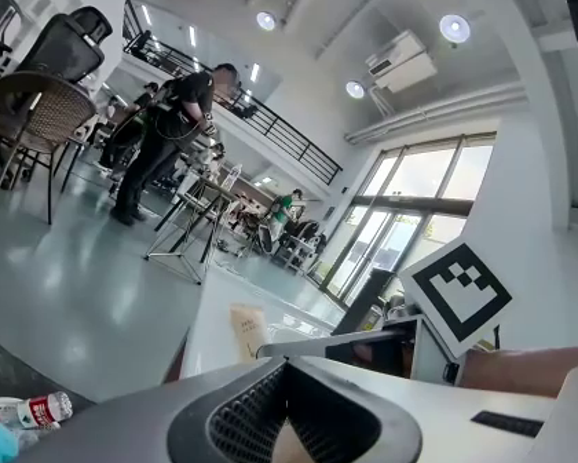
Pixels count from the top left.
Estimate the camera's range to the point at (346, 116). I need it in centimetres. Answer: Depth: 610.0 cm.
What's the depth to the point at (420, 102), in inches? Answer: The point at (420, 102) sits about 167.6 in away.
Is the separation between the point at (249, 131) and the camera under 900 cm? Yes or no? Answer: Yes
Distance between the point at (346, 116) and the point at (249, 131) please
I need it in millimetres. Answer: approx 3045 mm
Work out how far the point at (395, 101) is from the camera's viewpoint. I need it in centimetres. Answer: About 473.0 cm from the camera.
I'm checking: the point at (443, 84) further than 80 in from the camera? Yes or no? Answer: Yes
